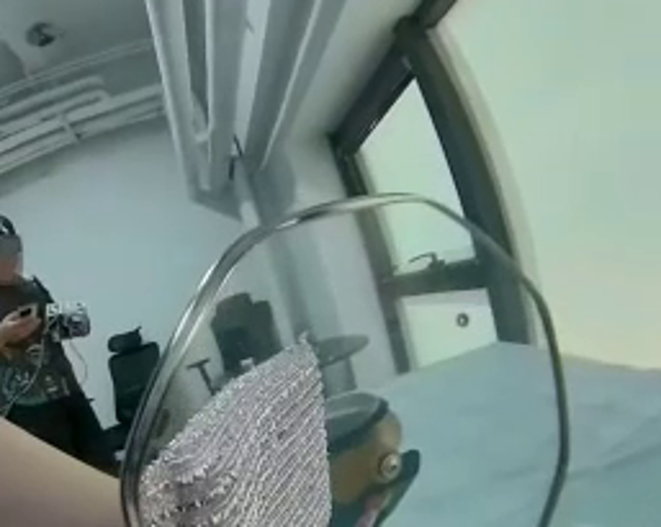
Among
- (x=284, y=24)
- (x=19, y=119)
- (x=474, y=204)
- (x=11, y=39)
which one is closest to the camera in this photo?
(x=474, y=204)

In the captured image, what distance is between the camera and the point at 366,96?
5.989ft

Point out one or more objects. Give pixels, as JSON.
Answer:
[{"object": "glass lid", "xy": [430, 312]}, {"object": "mesh cloth", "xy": [255, 453]}]

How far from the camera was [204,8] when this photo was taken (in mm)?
1345

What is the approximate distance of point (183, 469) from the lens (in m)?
0.07

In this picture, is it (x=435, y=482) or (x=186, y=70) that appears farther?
(x=186, y=70)

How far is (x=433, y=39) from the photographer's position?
1.36 m

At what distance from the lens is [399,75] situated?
5.079ft

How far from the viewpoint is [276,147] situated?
7.644ft

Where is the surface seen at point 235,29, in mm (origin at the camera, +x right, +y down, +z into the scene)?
(-302, -885, 1392)

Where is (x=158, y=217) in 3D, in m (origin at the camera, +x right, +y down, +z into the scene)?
(-1.295, -0.404, 2.855)

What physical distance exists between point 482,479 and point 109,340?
2870 mm

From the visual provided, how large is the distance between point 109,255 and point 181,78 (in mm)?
1718

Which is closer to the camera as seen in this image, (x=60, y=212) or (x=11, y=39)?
(x=11, y=39)

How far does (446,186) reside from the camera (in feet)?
5.19

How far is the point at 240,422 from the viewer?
0.312 ft

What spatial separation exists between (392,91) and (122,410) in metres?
2.61

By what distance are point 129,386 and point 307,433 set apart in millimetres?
2892
